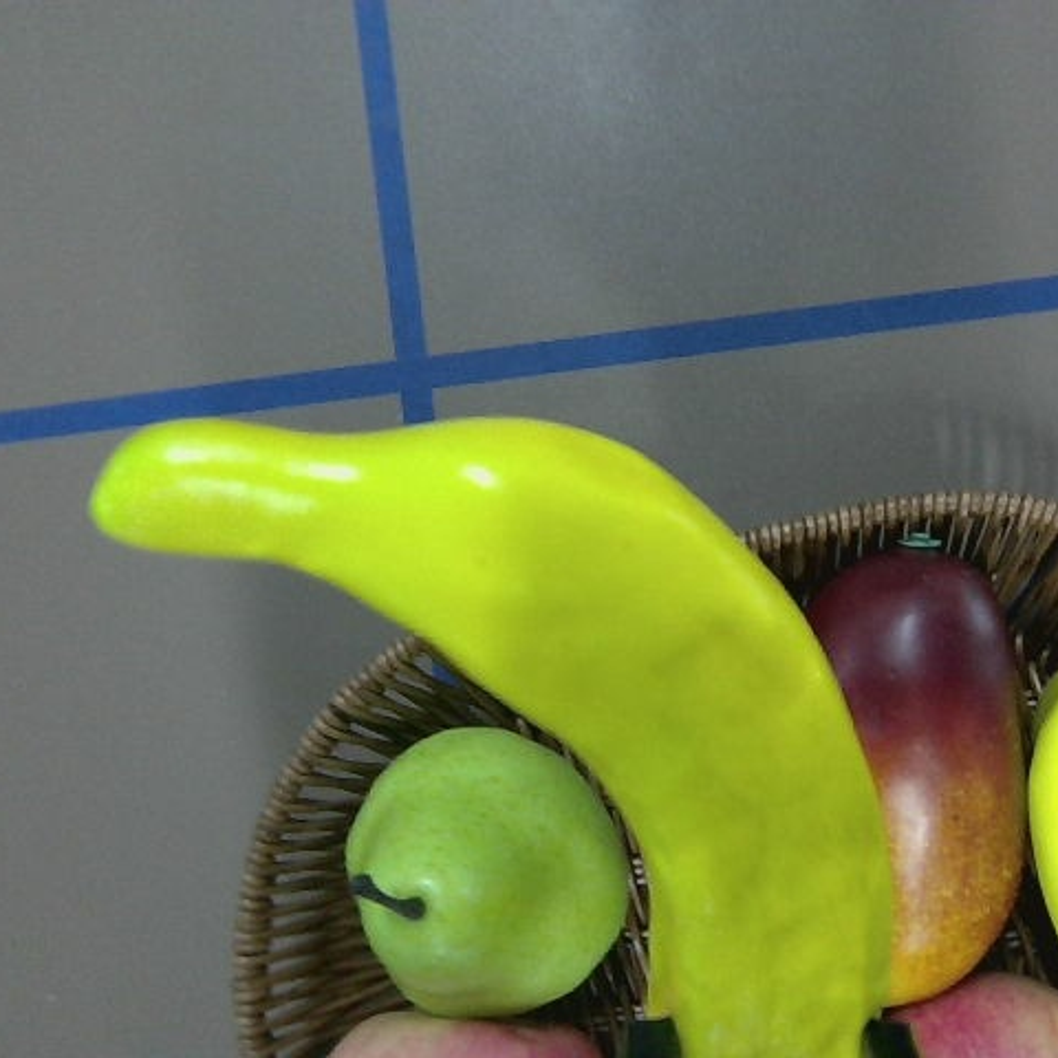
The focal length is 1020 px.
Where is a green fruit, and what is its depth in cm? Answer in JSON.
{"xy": [486, 854], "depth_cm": 24.4}
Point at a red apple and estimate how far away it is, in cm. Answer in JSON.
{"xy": [995, 1015], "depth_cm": 24.5}
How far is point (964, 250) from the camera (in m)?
0.305
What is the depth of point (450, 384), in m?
0.316
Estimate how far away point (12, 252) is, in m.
0.324
